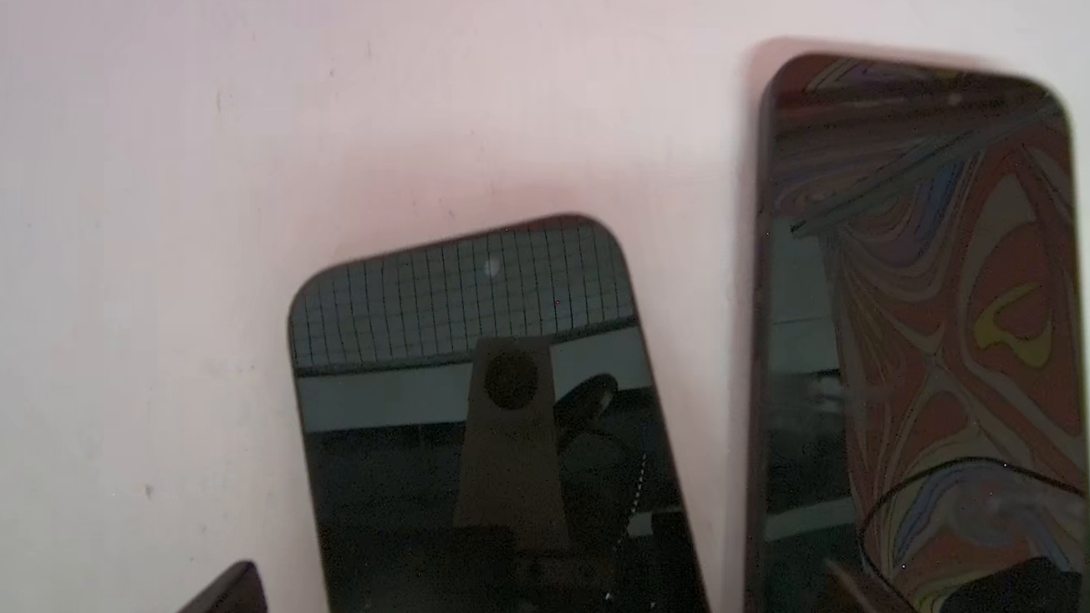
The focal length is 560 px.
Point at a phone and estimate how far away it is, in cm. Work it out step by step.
Location: (919, 443)
Endpoints: (751, 425), (1083, 407)
Span in pixels = sqrt((1083 - 751)^2 + (425 - 407)^2) = 332 px
Real span: about 7.4 cm
Depth = focal length * real span / span in pixels = 560 * 7.4 / 332 = 12.5 cm
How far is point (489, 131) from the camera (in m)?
0.133
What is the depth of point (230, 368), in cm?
12.1
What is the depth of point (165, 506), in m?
0.115
